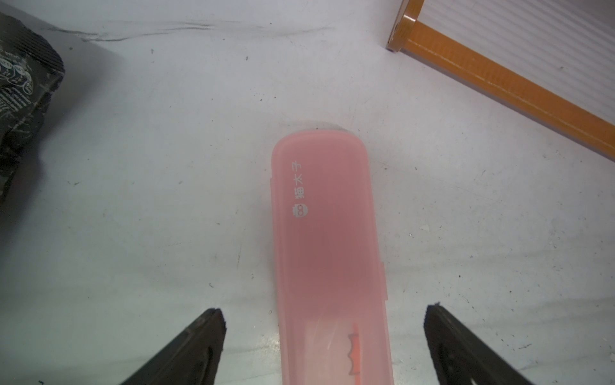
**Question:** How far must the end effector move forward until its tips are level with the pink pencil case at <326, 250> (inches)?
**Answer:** 2.4

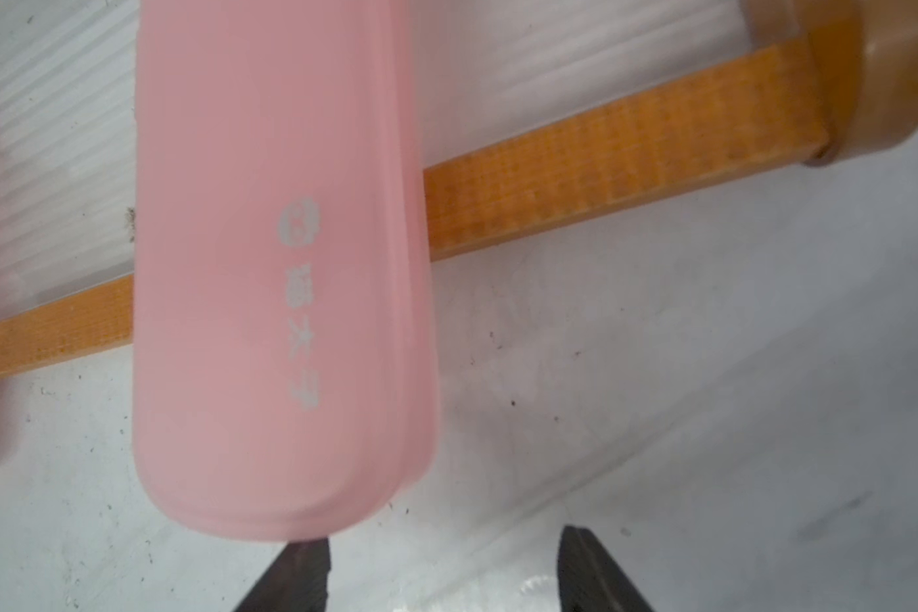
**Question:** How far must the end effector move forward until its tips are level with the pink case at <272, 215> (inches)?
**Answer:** 1.4

